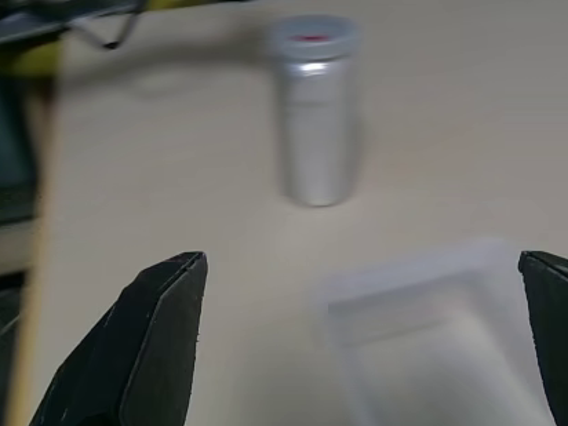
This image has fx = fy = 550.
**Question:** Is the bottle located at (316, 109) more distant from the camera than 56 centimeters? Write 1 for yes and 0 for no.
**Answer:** 0

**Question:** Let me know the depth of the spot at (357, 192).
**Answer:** Around 37.9 centimeters.

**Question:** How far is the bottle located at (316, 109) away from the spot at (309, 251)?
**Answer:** Just about 8.7 centimeters.

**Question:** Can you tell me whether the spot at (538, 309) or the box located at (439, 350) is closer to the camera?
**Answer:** That's the spot at (538, 309).

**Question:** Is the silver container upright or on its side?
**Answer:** Upright

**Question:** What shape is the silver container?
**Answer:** Cylindrical

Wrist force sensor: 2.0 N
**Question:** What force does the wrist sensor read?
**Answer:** The wrist force sensor reads 2.0 N.

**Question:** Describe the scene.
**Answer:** A silver container with a grey lid stands on a pale tabletop, with a whitish translucent tray nearer the camera. Dark gripper fingers show at the lower left and right edges. The picture is rather blurry, and some dark items are visible past the table's left edge.

